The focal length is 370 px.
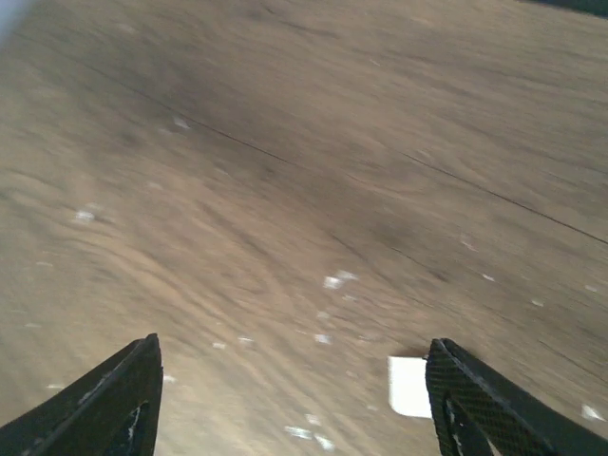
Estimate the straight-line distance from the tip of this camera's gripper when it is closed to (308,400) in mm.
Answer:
196

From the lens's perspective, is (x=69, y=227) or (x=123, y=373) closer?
(x=123, y=373)

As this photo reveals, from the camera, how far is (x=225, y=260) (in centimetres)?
32.2

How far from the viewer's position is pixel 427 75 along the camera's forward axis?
1.047 feet

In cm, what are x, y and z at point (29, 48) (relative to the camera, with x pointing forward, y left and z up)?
(50.6, 37.5, 24.6)

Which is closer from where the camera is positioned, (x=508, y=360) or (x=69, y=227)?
(x=508, y=360)

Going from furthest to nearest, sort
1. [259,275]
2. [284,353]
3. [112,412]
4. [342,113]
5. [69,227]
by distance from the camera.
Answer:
[69,227] → [342,113] → [259,275] → [284,353] → [112,412]

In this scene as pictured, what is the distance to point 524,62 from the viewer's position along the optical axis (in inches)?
11.71

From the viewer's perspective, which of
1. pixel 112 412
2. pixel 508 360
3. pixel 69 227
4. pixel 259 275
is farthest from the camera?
pixel 69 227

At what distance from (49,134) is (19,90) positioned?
4.22 inches

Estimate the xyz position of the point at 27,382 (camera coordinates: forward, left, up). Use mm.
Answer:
(344, 258, -145)

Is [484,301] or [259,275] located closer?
[484,301]

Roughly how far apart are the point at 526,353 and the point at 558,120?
0.571 feet

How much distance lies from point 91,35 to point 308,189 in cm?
38.5

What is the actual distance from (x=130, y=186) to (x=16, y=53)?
32.7 cm

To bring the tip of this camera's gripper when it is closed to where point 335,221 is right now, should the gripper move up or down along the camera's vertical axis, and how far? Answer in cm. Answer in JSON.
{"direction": "up", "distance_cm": 3.9}

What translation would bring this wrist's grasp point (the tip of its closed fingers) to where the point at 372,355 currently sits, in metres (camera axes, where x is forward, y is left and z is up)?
(0.170, -0.049, -0.057)

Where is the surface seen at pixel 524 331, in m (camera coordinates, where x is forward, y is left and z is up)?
(0.243, -0.147, -0.068)

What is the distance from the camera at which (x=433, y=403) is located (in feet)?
0.320

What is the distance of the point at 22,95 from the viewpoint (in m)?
0.479

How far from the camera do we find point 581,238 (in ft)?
0.816

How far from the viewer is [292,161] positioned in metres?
0.332

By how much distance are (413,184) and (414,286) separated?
3.17 inches

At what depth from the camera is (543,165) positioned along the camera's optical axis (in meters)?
0.270

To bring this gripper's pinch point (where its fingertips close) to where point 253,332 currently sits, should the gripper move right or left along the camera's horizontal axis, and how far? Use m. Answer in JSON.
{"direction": "left", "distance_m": 0.041}

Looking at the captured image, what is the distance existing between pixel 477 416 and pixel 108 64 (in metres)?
0.519

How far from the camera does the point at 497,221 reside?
26.8 centimetres
